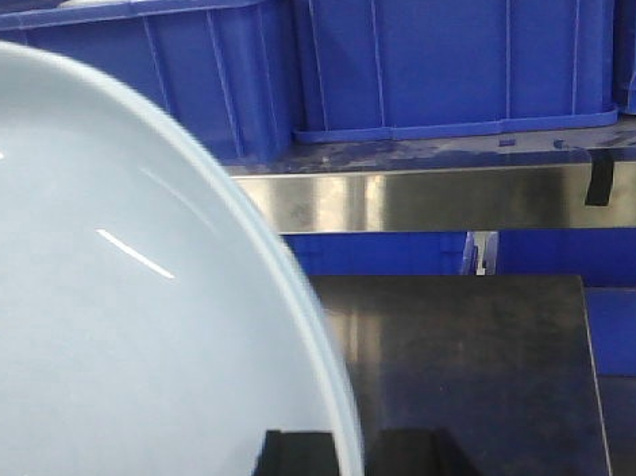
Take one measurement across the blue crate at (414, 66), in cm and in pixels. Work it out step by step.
True size ~ 32.3 cm
Edges: (302, 68), (611, 65)
Size in the image = sqrt((611 - 302)**2 + (68 - 65)**2) = 309 px
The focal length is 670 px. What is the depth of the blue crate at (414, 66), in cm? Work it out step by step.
Distance from the camera = focal length * true size / size in the image = 670 * 32.3 / 309 = 70.0 cm
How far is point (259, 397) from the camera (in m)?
0.137
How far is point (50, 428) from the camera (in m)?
0.155
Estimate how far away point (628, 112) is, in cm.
69.7
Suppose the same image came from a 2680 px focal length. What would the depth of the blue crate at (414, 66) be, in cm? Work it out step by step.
Distance from the camera = focal length * true size / size in the image = 2680 * 32.3 / 309 = 280.1 cm
